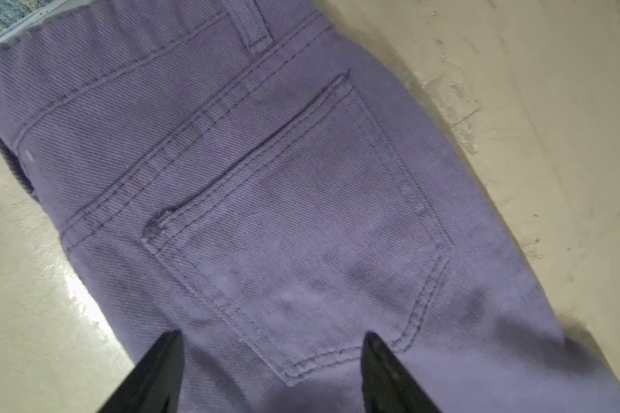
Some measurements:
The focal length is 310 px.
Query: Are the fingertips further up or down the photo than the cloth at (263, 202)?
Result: The fingertips are further down in the photo.
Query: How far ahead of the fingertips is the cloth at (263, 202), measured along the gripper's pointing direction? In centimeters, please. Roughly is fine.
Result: Roughly 7cm ahead of the tips.
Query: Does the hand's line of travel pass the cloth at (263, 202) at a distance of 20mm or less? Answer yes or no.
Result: Yes
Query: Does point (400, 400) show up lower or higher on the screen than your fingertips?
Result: Point (400, 400) is lower in the image.
